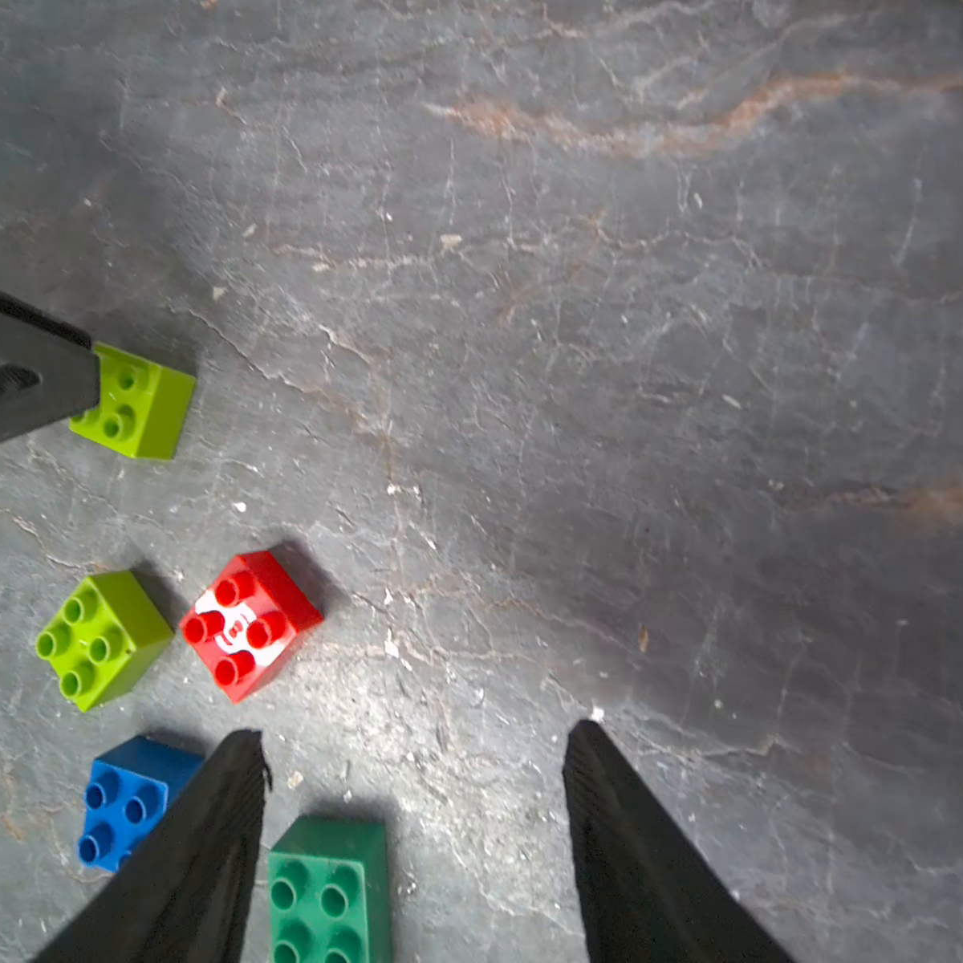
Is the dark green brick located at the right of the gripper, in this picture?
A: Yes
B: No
B

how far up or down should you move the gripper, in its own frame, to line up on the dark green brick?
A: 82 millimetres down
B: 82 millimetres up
A

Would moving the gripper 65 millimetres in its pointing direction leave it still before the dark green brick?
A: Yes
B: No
B

